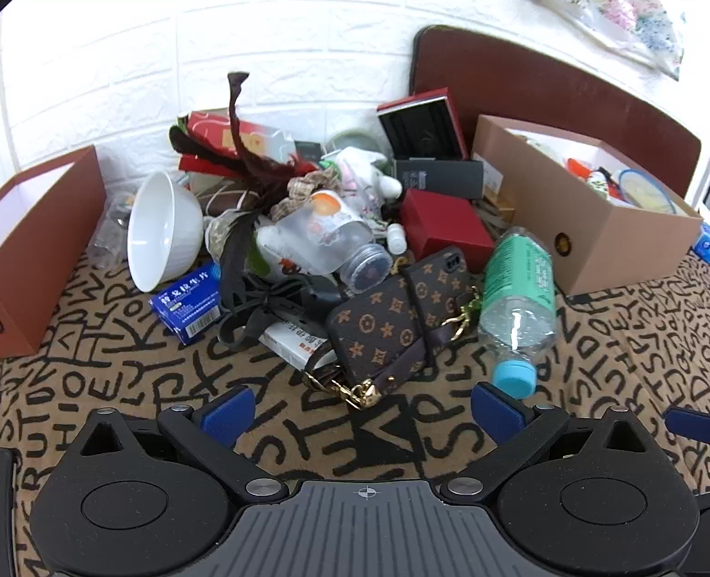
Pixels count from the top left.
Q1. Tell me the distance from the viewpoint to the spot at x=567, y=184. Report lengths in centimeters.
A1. Approx. 29.5 centimeters.

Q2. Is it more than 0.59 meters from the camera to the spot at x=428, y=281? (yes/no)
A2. No.

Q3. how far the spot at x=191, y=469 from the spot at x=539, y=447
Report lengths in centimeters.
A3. Approx. 8.1 centimeters.

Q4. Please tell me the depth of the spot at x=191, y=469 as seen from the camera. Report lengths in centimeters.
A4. Approx. 6.0 centimeters.

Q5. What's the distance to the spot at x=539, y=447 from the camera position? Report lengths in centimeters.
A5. Approx. 6.7 centimeters.

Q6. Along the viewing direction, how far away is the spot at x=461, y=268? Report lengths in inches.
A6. Approx. 10.5 inches.

